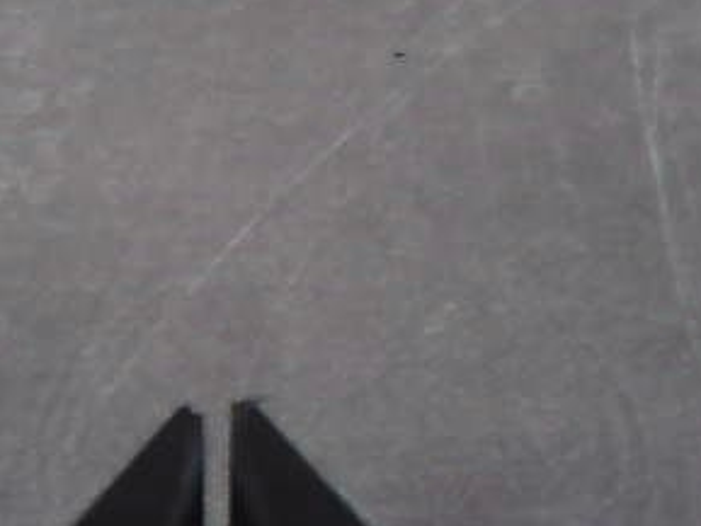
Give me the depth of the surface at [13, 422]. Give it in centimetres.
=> 28 cm
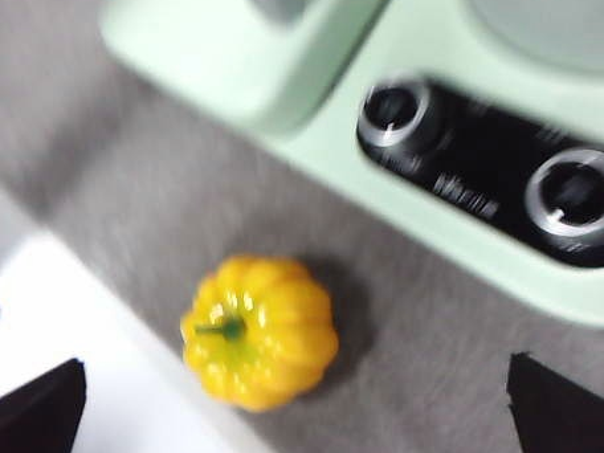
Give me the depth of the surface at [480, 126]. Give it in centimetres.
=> 26 cm
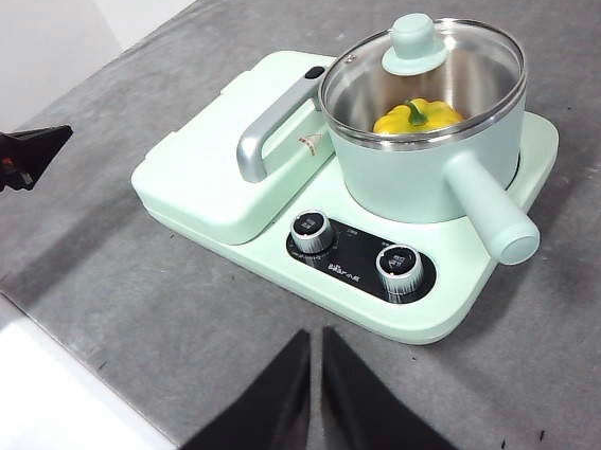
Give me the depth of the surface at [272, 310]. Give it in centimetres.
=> 44 cm
